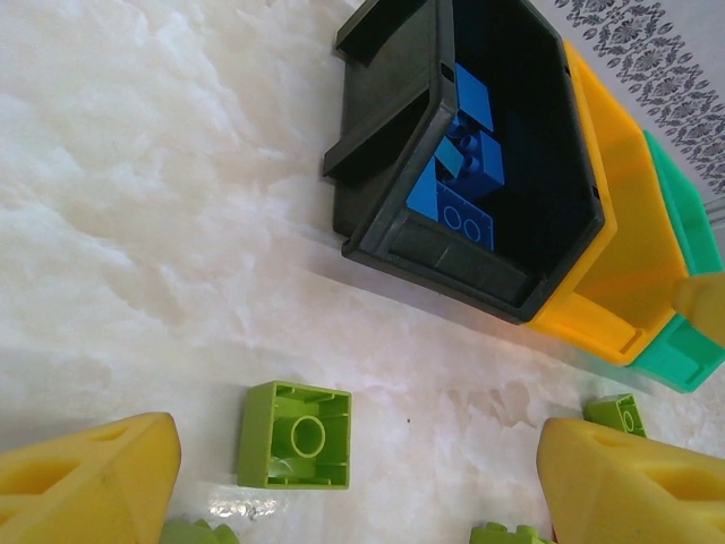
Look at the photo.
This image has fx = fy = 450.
1. How far does pixel [87, 245] lie from the point of view of this shot? [inches] No need to be exact. Answer in JSON.
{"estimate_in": 6}
2. More than 3.7 inches between the camera and the upside-down yellow-green lego at [295, 434]? Answer in JSON.
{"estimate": true}
3. Range to pixel [88, 150]? [inches] No need to be exact. Answer in JSON.
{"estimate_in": 6}
4. What distance separates pixel [124, 443] from the upside-down yellow-green lego at [295, 434]? [inches] No need to be exact. Answer in JSON.
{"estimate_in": 3}
